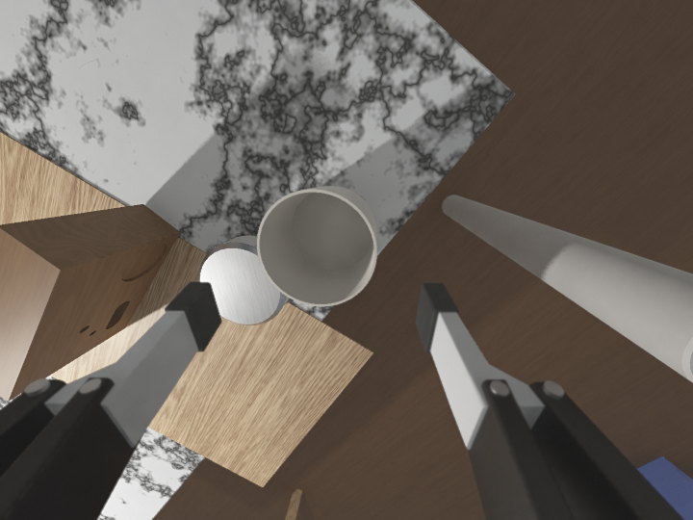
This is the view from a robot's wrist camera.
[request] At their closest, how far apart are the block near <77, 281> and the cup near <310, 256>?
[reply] 4.6 inches
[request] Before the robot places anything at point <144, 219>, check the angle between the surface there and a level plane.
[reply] 90°
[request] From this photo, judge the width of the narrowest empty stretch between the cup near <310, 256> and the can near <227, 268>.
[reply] 0.5 inches
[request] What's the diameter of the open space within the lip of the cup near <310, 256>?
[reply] 3.2 inches
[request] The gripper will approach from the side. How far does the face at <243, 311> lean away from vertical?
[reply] 90°
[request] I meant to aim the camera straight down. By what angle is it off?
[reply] 20°
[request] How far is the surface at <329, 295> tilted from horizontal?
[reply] 89°
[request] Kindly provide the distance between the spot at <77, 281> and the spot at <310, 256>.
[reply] 6.8 inches
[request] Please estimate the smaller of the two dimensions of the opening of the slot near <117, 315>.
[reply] 0.6 inches
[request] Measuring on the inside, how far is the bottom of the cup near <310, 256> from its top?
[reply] 2.6 inches
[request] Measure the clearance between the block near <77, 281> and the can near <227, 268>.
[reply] 1.8 inches
